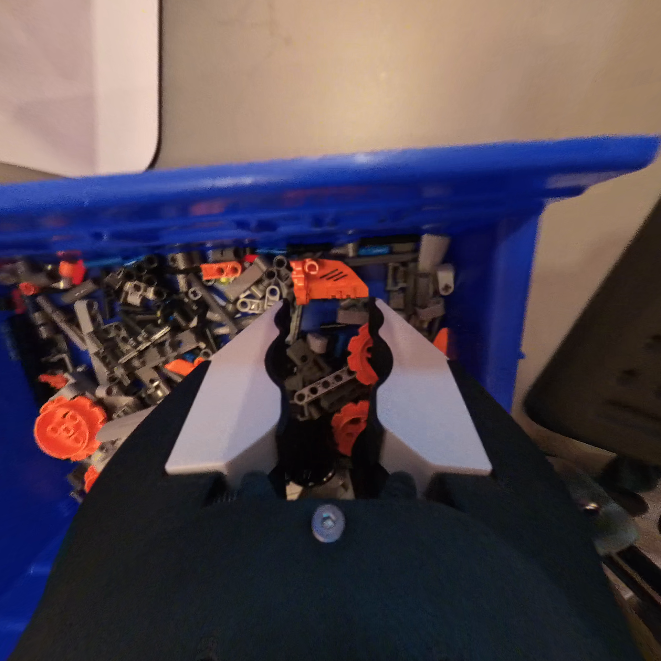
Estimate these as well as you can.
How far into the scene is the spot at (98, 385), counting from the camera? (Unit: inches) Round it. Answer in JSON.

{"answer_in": 7}

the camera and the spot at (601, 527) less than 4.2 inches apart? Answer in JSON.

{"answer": false}

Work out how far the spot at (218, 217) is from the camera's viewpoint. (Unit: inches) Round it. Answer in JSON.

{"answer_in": 3}

